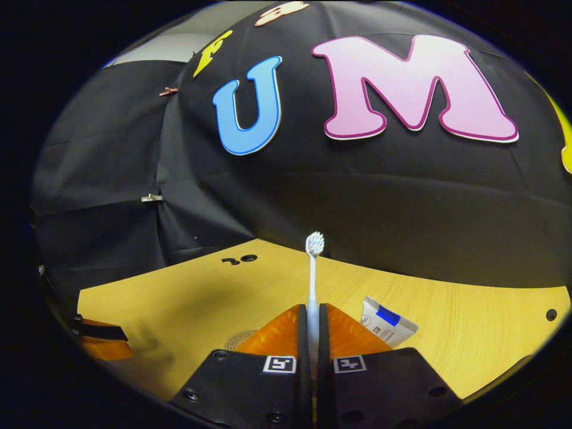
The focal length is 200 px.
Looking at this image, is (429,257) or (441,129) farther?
(429,257)

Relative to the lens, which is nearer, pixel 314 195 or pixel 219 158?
pixel 314 195

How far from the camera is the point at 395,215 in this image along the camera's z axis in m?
0.320

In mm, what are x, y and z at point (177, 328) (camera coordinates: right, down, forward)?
(-214, 233, 252)

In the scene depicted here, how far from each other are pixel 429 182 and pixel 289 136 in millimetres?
317

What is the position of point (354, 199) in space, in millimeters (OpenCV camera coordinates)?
(139, -35, 372)

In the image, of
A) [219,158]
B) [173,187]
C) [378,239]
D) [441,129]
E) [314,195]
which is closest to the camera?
[441,129]

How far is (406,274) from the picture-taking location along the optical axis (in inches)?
13.93

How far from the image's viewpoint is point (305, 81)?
0.324m

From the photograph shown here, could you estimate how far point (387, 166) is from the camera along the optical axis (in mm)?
292

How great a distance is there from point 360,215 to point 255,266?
0.333 m

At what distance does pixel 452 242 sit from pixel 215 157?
0.753m

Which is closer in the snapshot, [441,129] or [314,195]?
[441,129]

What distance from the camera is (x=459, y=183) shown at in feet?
0.684

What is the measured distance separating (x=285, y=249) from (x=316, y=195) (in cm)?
27.5

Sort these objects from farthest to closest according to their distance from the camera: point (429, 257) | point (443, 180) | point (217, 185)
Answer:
point (217, 185)
point (429, 257)
point (443, 180)

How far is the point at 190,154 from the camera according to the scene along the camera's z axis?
77.2 cm

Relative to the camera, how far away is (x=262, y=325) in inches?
10.78

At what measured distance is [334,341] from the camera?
0.078 meters

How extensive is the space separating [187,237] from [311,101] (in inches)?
32.31

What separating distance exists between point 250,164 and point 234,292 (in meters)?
0.393

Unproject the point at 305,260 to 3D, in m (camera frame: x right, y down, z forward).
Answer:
(0.055, 0.150, 0.531)

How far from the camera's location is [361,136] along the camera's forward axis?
0.986 feet
